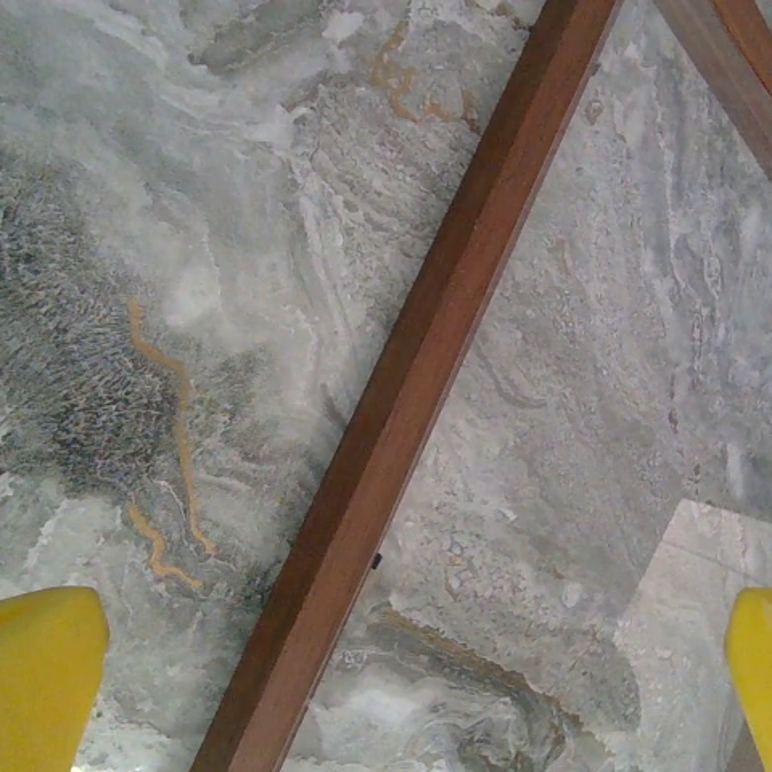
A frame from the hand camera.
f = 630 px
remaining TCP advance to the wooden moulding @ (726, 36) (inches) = 7.8
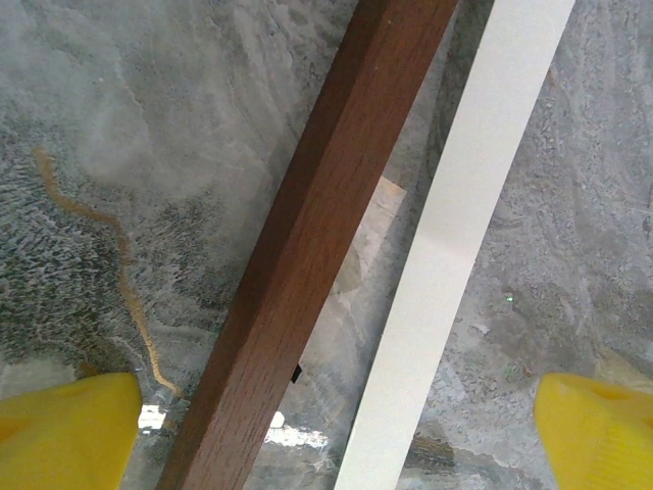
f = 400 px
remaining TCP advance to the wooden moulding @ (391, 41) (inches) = 0.9
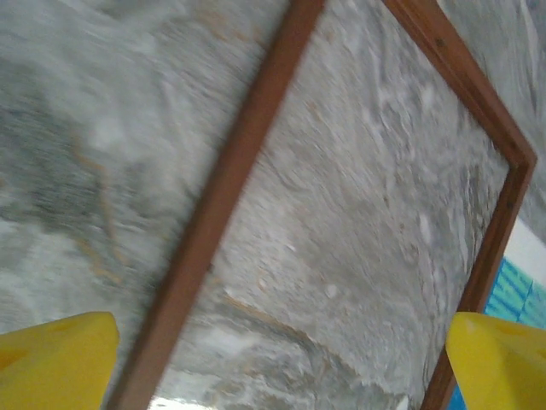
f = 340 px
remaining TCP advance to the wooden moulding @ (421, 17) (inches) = 8.1
